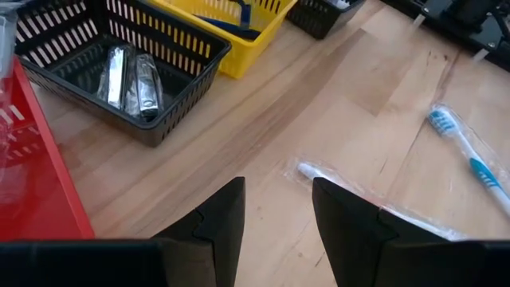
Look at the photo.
> Swiping the blue toothbrush near (443,122) toward the gripper: right or left, from the camera's view?
left
> If this photo were rotated a quarter turn clockwise, which part would the blue toothbrush near (443,122) end up in, bottom or top?
bottom
